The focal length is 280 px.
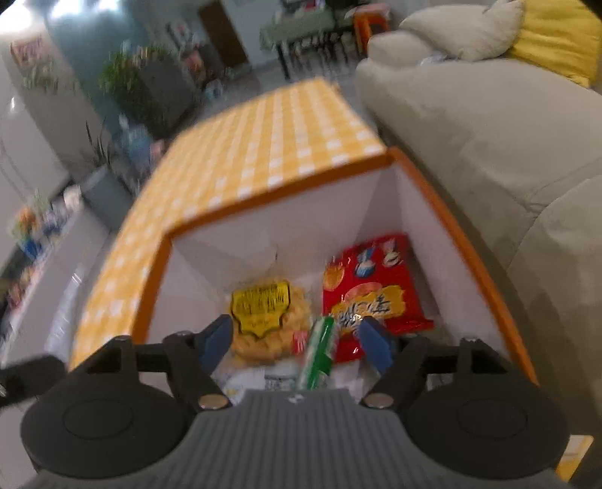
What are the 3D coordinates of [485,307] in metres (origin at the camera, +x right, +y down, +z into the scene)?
(0.088, 0.026, 0.110)

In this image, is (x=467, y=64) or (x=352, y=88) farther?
(x=352, y=88)

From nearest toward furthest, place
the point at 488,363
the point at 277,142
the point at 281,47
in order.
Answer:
the point at 488,363
the point at 277,142
the point at 281,47

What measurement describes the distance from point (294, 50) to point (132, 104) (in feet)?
6.803

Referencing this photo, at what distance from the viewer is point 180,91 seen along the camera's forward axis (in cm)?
302.4

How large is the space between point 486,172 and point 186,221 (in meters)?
0.452

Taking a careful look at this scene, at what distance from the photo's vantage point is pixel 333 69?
259.4 cm

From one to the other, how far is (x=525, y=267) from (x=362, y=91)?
3.044 ft

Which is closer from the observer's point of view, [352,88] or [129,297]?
[129,297]

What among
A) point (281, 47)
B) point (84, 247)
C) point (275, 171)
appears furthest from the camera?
point (281, 47)

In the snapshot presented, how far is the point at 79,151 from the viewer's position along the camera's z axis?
5.226 ft

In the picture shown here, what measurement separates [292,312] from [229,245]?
0.083 metres

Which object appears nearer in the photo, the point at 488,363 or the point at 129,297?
the point at 488,363

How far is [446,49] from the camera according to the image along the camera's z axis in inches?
25.94

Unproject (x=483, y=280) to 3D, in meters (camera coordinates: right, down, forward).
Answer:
(0.087, 0.013, 0.112)

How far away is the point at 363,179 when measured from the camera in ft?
0.705

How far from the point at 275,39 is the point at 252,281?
3125 mm

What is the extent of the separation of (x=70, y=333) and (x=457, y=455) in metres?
1.643

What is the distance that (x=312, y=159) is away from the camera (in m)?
0.455

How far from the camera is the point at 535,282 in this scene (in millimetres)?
296

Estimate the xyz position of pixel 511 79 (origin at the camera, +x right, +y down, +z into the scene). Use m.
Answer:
(0.544, -0.445, 0.457)

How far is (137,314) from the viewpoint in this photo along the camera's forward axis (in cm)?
17.9

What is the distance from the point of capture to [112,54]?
1.919 metres
